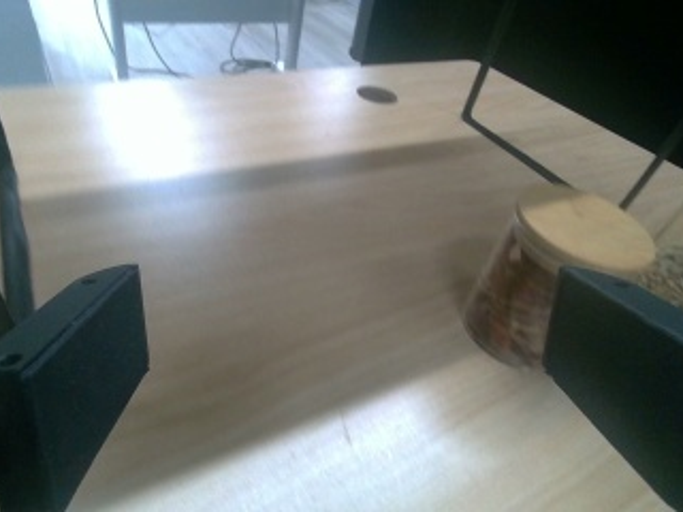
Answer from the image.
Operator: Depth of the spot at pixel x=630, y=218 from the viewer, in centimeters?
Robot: 23.7
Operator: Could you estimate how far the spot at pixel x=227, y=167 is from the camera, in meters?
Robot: 0.349
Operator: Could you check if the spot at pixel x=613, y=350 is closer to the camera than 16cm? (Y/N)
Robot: Y.
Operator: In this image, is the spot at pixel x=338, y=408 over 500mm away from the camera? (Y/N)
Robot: N.
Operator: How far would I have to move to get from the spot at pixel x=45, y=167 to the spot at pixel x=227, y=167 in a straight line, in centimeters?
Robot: 12.6
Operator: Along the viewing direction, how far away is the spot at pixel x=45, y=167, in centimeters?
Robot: 30.6
